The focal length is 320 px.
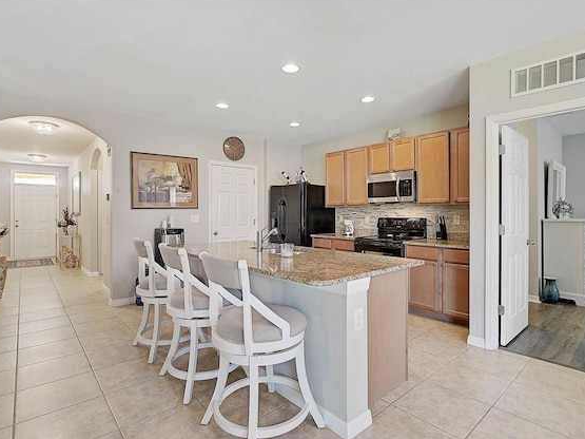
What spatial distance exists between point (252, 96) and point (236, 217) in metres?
2.35

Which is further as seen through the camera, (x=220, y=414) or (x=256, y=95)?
(x=256, y=95)

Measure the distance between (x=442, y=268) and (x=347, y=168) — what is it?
2.20 m

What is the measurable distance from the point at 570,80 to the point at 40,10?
369cm

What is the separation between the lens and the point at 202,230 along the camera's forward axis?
5096 mm

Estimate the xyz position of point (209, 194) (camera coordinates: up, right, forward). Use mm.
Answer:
(391, -1303, 5163)

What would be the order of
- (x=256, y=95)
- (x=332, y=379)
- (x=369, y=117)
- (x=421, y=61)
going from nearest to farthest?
(x=332, y=379) → (x=421, y=61) → (x=256, y=95) → (x=369, y=117)

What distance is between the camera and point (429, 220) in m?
4.36

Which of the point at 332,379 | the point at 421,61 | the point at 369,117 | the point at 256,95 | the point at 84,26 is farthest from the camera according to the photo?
the point at 369,117

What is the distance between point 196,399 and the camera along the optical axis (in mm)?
2143

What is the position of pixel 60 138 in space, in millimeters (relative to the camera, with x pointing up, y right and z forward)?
(1441, -4129, 5956)

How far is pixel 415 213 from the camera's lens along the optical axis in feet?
14.8

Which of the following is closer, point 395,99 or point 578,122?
point 395,99

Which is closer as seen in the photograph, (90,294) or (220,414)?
(220,414)

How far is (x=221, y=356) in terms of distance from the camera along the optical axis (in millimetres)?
1809

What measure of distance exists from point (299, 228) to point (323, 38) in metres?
3.28

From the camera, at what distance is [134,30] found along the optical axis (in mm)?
2326

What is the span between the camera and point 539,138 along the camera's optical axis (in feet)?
14.2

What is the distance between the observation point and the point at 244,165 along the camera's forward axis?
5541 mm

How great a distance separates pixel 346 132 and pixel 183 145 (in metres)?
2.56

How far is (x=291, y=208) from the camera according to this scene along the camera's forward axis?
215 inches

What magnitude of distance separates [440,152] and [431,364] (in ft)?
8.06

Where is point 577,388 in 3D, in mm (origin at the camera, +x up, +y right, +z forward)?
(-1154, 1943, 2136)
